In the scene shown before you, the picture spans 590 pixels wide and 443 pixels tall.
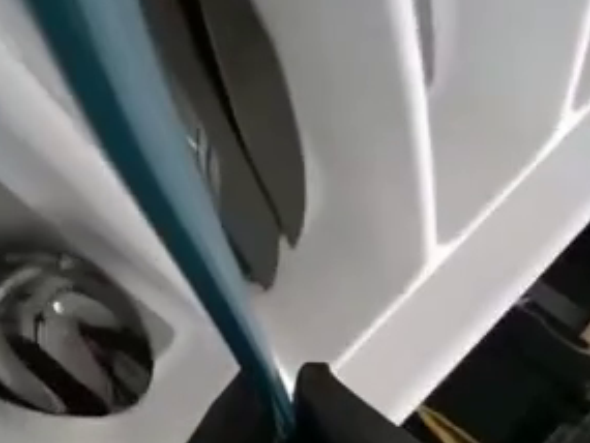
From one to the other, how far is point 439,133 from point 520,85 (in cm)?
2.5

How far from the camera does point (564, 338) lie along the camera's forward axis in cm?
250.4

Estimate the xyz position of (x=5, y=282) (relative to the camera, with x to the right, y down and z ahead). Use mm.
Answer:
(-59, 12, 131)

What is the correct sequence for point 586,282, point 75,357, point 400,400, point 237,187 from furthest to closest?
point 586,282, point 400,400, point 237,187, point 75,357

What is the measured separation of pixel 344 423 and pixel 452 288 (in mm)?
242

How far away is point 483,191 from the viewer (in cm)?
20.9

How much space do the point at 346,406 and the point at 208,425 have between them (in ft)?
0.065

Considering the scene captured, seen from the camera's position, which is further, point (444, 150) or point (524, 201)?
point (524, 201)

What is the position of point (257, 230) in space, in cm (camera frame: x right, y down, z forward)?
(-1.1, 0.3, 18.5)

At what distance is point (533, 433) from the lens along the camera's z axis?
249.4cm

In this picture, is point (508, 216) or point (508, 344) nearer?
point (508, 216)

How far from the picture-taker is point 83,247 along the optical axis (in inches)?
5.75

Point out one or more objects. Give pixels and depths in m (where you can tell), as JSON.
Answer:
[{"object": "spoon", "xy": [54, 340], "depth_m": 0.139}, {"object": "teal handle", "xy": [234, 340]}, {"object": "dark blade", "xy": [234, 83], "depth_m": 0.145}]

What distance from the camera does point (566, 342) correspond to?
249.9 centimetres

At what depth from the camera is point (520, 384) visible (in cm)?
255.5

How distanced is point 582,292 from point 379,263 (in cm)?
252.2

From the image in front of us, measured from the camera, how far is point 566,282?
2.547 meters

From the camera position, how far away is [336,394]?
0.093 metres
